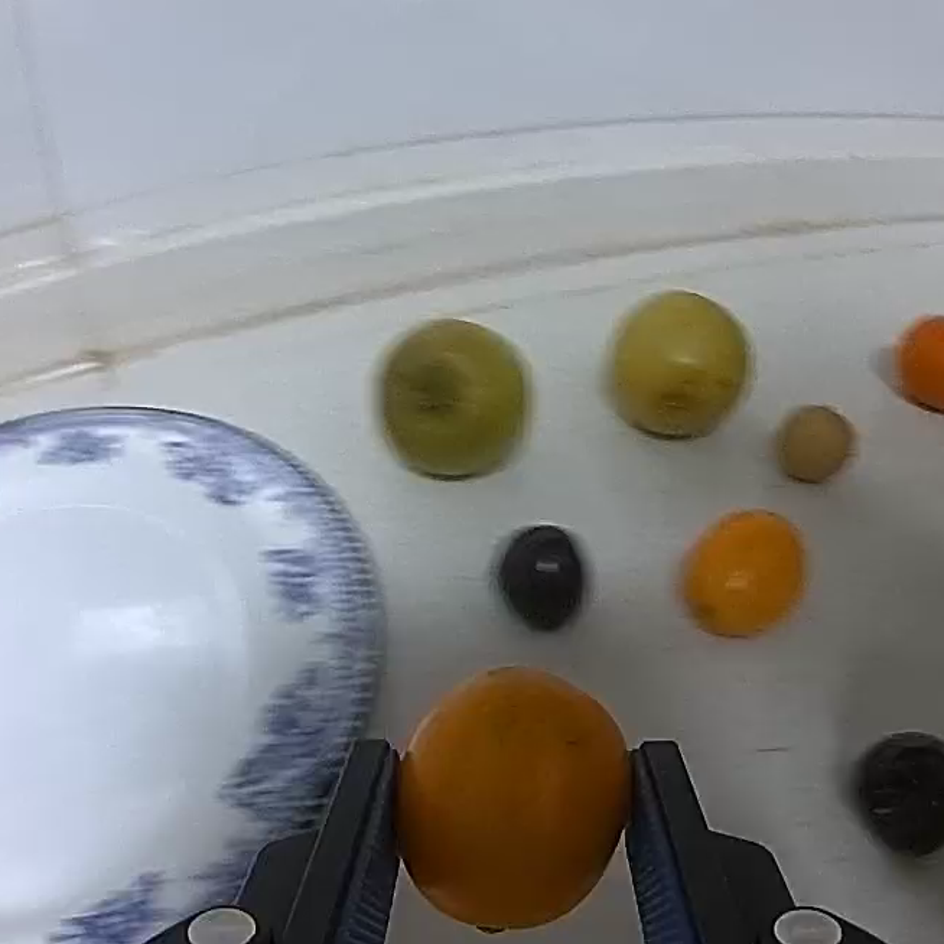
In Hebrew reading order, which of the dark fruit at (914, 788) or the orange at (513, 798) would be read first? the dark fruit
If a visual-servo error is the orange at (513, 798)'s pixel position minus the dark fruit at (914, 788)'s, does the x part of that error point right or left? left
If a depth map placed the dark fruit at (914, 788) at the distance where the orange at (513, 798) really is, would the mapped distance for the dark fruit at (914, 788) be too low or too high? too low
